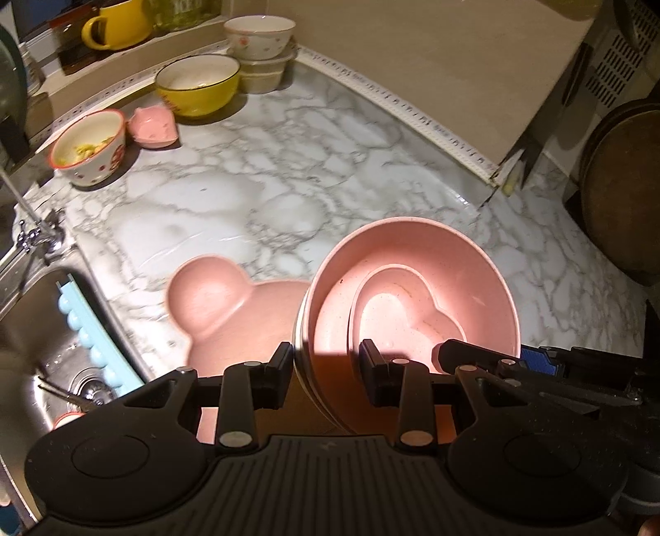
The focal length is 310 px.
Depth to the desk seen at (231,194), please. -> 33.9 cm.
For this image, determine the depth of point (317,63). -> 42.3 cm.
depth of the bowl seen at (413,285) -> 16.9 cm.
